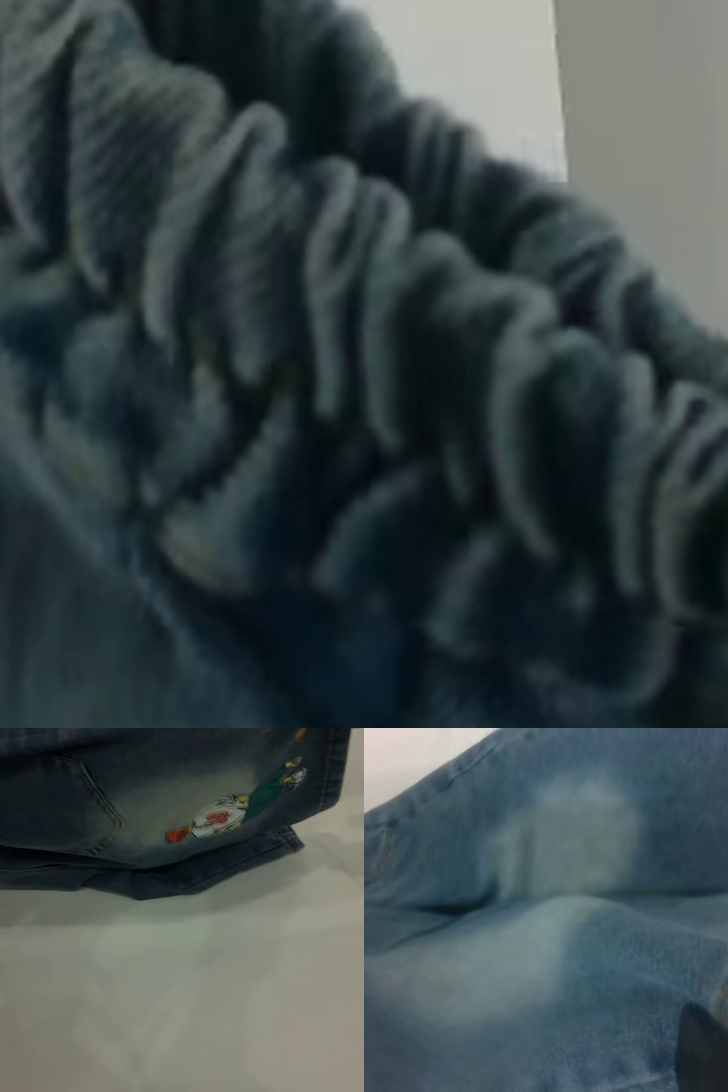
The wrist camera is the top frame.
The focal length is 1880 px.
1. Give me the range from the camera to the point at (520, 90). Tell me briefly.
Maybe 572 millimetres.
2. I'd like to know the distance between the point at (673, 223) and the point at (520, 90). Tell me briefly.
It comes to 155 millimetres.
3. How far does the point at (642, 44) lie from the point of view of this shot? Tell me briefly.
The camera is 661 millimetres from the point at (642, 44).
4. camera to the point at (673, 223) distance pls
Tell me briefly.
The camera is 708 millimetres from the point at (673, 223).
5. How far does the camera sit from the point at (642, 108)? Tell me briefly.
Maybe 680 millimetres.
6. how far away is the point at (642, 108) from the point at (642, 44)
Tell me briefly.
It comes to 28 millimetres.
